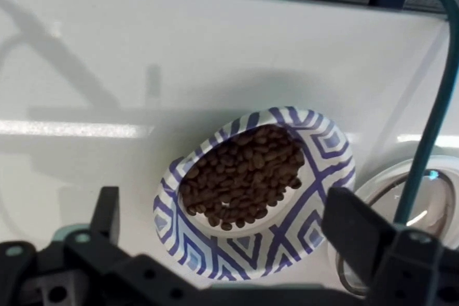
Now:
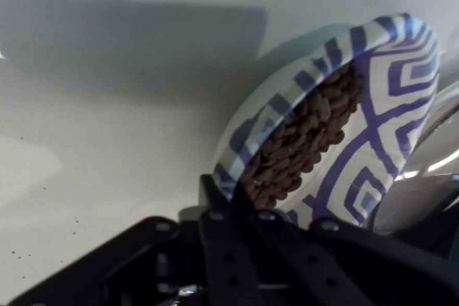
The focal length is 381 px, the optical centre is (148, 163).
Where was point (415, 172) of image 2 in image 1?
hidden
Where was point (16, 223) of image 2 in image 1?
hidden
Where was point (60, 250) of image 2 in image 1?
hidden
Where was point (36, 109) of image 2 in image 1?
[98, 174]
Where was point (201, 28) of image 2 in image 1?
[195, 131]
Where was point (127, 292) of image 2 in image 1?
on the gripper
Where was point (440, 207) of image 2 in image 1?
hidden
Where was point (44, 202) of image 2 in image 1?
hidden
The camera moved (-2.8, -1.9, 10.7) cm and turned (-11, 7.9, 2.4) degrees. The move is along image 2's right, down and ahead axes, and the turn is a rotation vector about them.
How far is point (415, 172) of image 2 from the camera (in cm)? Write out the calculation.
Same point in image 1: hidden, so can't triangulate
Estimated depth ≈ 28.6 cm
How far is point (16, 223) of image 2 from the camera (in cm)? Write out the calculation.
Same point in image 1: hidden, so can't triangulate
Estimated depth ≈ 19.5 cm
